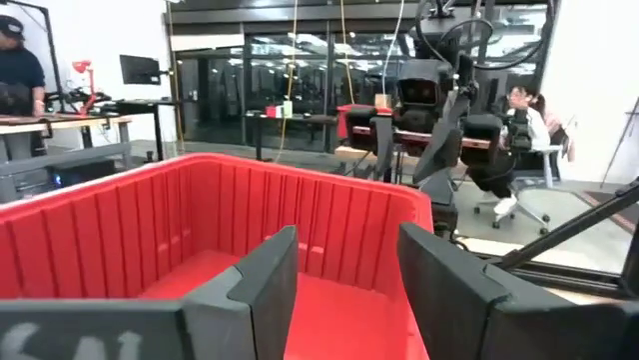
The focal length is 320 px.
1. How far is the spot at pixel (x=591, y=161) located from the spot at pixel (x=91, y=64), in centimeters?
557.3
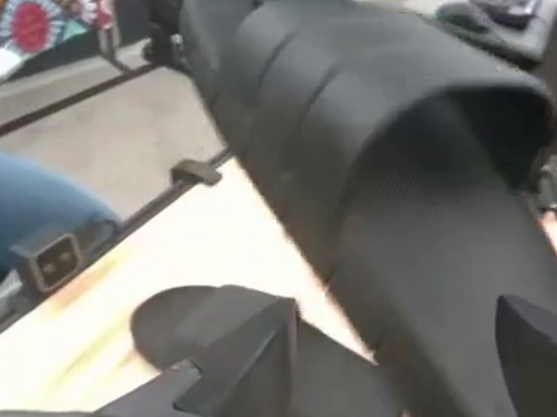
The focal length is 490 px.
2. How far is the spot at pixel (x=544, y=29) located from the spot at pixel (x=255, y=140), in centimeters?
114.7
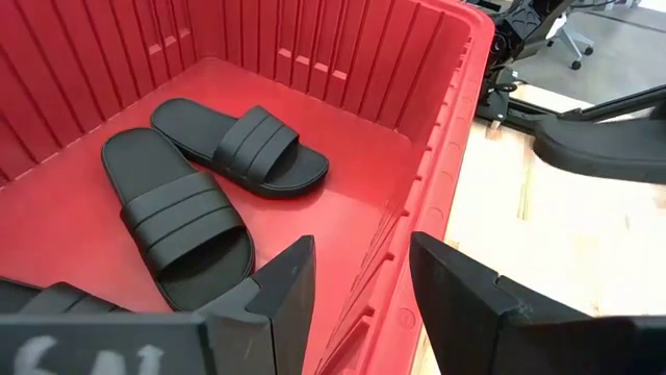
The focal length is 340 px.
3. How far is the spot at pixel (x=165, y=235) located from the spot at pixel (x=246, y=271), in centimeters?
8.1
